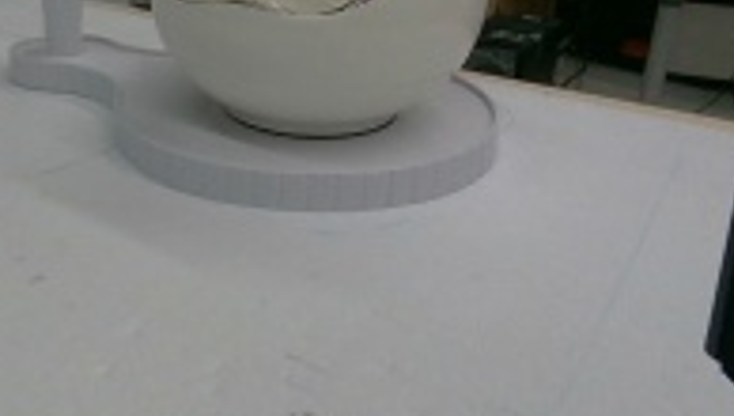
Q1. Where along the depth axis is point (679,247), counting from the camera? Measure in m. Tell me briefly.
A1. It's 0.300 m away.

Q2. Where along the depth axis is point (28,9), counting from the camera? Measure in m. Tell me briefly.
A2. It's 0.545 m away.

Q3. Where along the depth axis is point (342,270), counting from the camera? Measure in m. Tell me briefly.
A3. It's 0.266 m away.

